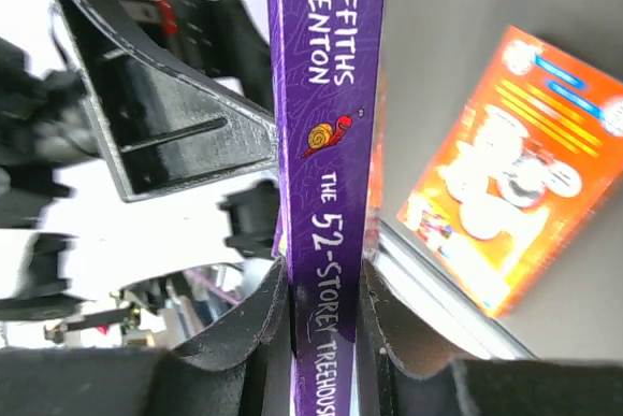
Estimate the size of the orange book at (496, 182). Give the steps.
Physical span ≈ 19.5 cm
Opposite edges: (434, 252), (597, 70)
Span in the image = √((597 - 434)² + (252 - 70)²) = 244 px
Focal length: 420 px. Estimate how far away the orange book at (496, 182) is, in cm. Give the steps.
Distance = focal length × physical span / span in the image = 420 × 19.5 / 244 = 33.6 cm
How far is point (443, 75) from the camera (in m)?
0.42
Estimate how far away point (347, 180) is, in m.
0.10
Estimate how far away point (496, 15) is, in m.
0.37
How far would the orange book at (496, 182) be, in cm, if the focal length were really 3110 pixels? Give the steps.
Distance = focal length × physical span / span in the image = 3110 × 19.5 / 244 = 248.5 cm
